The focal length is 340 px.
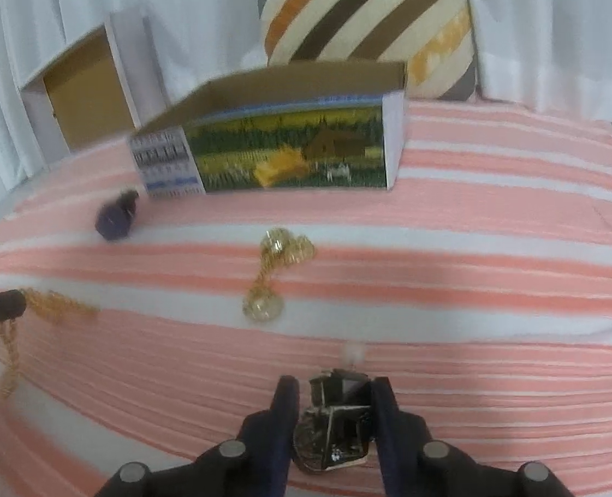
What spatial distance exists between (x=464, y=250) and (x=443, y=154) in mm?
168

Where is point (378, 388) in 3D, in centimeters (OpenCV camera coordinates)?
(2.4, 4.6, 10.3)

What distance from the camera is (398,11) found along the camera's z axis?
44.4 cm

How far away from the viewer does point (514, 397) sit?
0.404ft

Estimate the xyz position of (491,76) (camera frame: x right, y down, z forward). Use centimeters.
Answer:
(32.0, -32.4, 47.8)

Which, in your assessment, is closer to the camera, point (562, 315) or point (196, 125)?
point (562, 315)

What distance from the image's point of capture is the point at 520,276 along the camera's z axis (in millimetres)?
182

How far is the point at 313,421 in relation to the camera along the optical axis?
100 mm

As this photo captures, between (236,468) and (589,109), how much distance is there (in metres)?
0.757

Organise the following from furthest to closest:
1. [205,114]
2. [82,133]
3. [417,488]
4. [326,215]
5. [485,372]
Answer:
[82,133], [205,114], [326,215], [485,372], [417,488]

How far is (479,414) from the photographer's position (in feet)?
0.399

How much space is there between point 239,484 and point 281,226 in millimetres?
216

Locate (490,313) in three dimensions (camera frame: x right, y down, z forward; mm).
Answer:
(103, 34, 165)

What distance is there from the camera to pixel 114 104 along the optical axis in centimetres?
71.7

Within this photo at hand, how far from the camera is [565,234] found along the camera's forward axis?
206 millimetres

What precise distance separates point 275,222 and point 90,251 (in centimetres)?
21.2

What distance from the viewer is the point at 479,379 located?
13.5 centimetres

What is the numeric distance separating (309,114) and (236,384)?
0.668 feet

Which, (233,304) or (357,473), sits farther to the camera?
(233,304)

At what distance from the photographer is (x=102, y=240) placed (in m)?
0.317

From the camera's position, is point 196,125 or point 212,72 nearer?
point 196,125

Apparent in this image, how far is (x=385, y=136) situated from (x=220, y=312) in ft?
0.591

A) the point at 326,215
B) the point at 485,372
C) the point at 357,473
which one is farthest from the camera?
the point at 326,215
